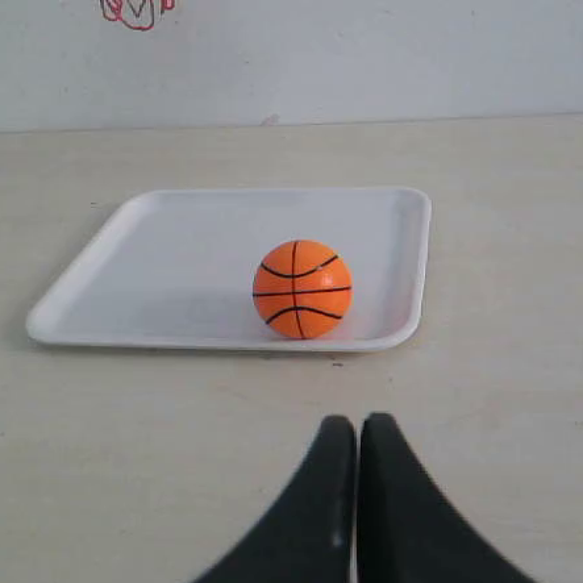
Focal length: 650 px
Which of the orange ball and the tray is at the greater distance from the camera?
a. the tray
b. the orange ball
a. the tray
need width of the orange ball
a. 0.031 metres
b. 0.110 metres
c. 0.058 metres
c. 0.058 metres
Kindly provide the distance between the orange ball @ (300, 291) and the tray @ (153, 263).
a. 0.173 metres
b. 0.114 metres
a. 0.173 metres
